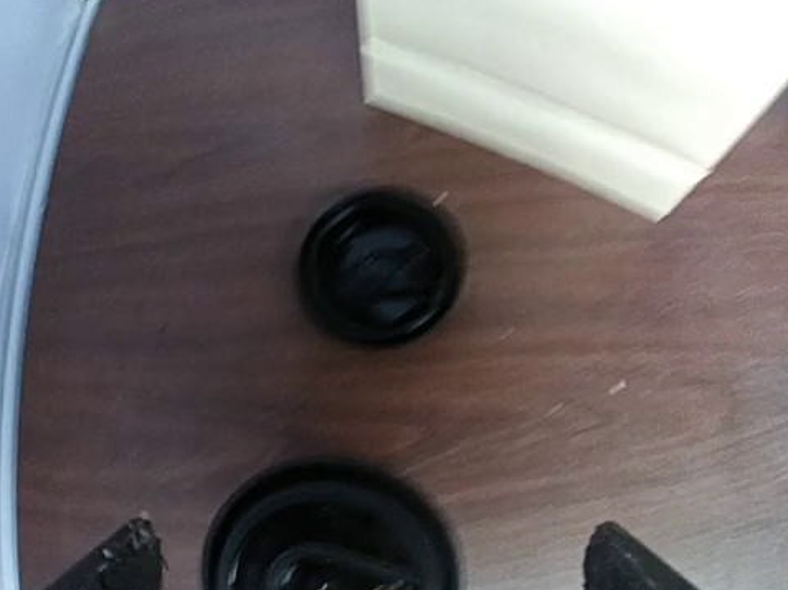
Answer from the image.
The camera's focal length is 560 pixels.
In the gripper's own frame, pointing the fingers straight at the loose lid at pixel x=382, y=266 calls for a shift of 0.4 cm right and 4.1 cm down.
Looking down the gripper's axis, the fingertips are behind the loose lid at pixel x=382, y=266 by 22.6 cm.
